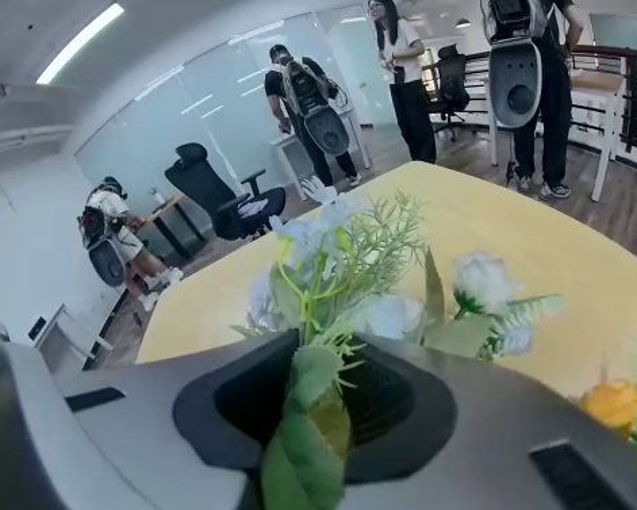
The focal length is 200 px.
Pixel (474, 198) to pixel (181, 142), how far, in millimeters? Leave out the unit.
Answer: 3710
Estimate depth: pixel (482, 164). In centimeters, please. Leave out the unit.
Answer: 158
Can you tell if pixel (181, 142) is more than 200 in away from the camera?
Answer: no
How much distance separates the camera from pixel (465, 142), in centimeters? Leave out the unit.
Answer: 200
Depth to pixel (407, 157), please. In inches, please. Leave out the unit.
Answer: 94
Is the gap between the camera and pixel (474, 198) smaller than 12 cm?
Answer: no
